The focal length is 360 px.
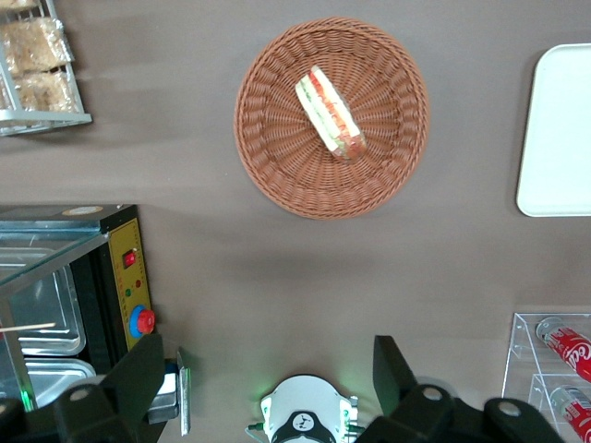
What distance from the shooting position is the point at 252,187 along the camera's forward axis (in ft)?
2.06

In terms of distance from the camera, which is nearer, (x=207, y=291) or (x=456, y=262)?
(x=456, y=262)

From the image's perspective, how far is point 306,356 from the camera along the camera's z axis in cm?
72.2

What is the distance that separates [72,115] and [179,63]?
7.40 inches

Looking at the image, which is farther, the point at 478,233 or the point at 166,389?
the point at 166,389

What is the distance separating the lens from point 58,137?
0.63m

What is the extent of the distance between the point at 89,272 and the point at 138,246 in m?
0.12

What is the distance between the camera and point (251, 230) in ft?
2.14

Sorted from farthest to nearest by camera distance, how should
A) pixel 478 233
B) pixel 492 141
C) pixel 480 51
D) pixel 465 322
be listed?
1. pixel 465 322
2. pixel 478 233
3. pixel 492 141
4. pixel 480 51

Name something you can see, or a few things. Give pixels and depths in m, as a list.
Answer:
- basket (276,156): 0.597 m
- sandwich (330,113): 0.490 m
- tray (558,128): 0.569 m
- black control box (128,286): 0.614 m

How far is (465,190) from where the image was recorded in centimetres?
60.8

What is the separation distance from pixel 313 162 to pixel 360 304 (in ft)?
0.93

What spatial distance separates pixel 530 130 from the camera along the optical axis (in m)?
0.57

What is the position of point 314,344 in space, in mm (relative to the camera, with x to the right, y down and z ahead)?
(33, 236, 712)

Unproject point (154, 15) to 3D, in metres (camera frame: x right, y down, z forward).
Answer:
(-0.226, -0.333, 0.561)

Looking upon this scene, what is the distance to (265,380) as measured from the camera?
74.5 centimetres

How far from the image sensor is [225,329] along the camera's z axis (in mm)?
716

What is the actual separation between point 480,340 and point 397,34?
1.864 feet
